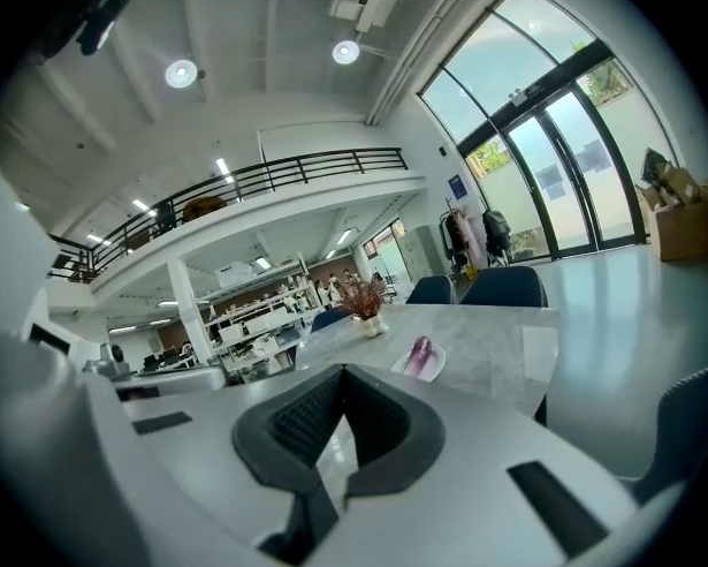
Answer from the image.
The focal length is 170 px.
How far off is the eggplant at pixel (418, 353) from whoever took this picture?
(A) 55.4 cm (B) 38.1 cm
(B) 38.1 cm
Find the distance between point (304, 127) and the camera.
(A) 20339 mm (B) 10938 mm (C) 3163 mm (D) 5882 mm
(C) 3163 mm
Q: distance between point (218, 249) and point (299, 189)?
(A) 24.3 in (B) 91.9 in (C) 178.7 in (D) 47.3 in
(B) 91.9 in
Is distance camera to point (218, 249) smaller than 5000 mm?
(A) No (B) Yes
(B) Yes
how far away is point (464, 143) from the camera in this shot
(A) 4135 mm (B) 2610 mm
(B) 2610 mm
